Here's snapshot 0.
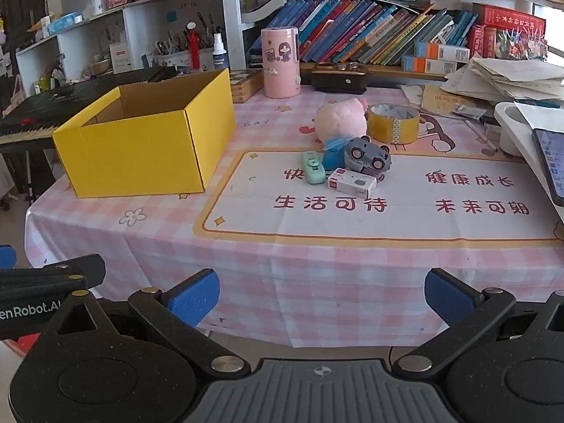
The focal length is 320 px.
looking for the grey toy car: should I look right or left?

Right

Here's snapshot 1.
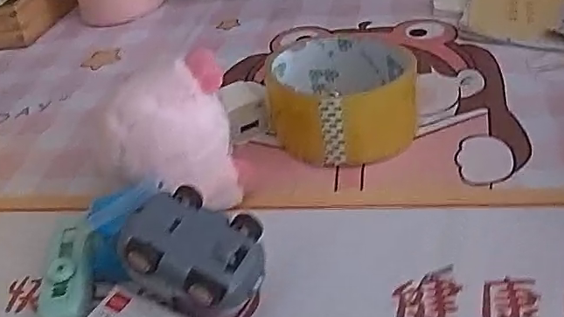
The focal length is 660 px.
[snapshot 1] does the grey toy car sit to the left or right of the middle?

Left

